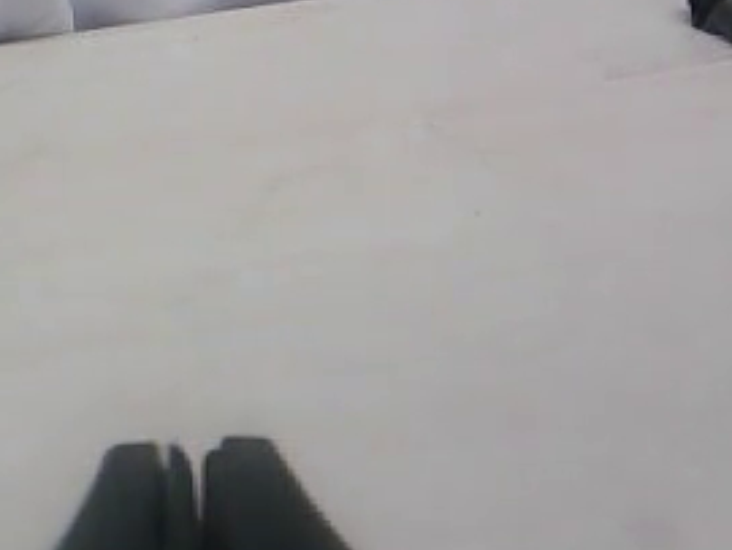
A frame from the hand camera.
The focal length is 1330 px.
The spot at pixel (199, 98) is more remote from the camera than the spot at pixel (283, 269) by 4.4 inches.
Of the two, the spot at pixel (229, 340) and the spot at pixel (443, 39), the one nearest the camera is the spot at pixel (229, 340).
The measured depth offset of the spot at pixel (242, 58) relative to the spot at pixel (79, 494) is 9.5 inches.
